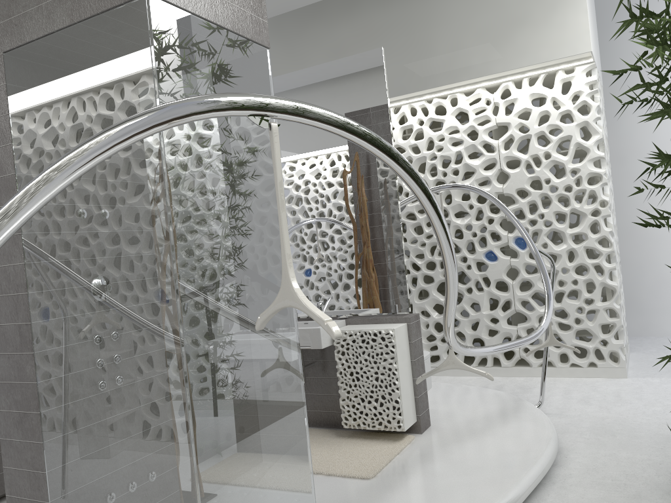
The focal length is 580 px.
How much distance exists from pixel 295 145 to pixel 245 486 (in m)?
2.95

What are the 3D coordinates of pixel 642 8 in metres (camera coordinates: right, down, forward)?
(1.43, -1.13, 2.70)

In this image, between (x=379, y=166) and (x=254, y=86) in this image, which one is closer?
(x=254, y=86)

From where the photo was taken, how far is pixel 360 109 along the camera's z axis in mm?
4421

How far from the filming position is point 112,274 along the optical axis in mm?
2315

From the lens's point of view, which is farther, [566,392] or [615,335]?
[615,335]

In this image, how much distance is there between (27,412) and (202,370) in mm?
986

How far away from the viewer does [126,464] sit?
2.33 meters

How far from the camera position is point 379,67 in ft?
14.2

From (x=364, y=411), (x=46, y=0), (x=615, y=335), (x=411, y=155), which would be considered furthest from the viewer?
(x=411, y=155)

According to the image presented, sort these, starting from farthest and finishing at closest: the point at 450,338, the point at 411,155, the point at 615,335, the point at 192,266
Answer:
the point at 411,155, the point at 615,335, the point at 450,338, the point at 192,266

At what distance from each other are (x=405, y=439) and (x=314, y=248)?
1605 millimetres

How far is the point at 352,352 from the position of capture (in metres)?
4.11

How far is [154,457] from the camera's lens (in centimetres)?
225

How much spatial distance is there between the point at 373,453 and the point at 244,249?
1987 mm

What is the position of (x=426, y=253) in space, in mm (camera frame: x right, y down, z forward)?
(1036, 19, 6583)

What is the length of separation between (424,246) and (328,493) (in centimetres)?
376

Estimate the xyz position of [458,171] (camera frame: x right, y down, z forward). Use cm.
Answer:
(144, -94, 680)

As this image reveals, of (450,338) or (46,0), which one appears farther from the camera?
(450,338)

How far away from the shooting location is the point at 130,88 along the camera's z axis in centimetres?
222

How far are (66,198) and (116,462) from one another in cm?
111

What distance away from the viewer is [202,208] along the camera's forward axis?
7.58 ft

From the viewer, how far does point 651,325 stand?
24.8ft
